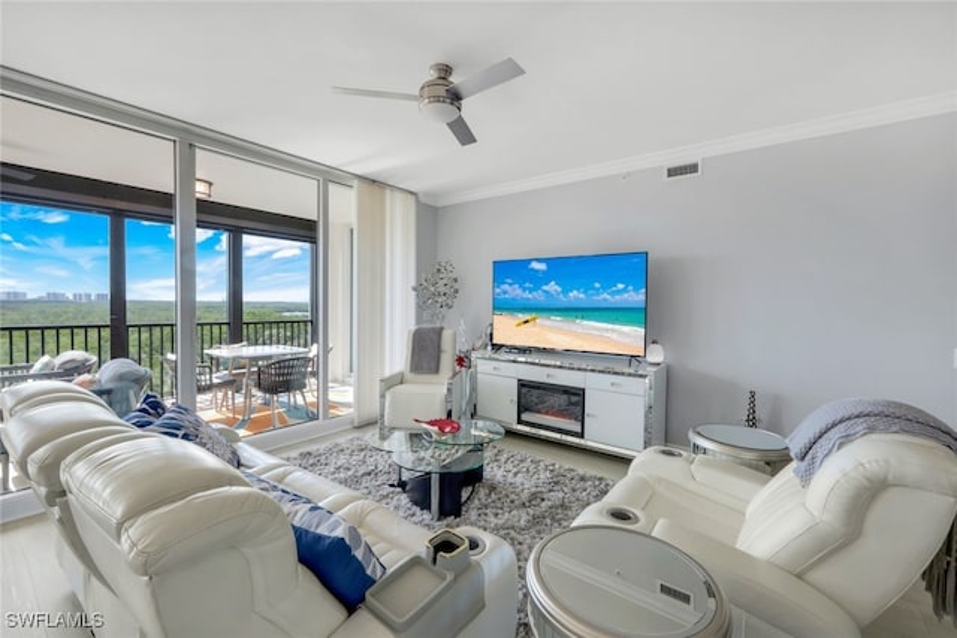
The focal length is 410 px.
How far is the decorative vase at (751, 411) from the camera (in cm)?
298.8
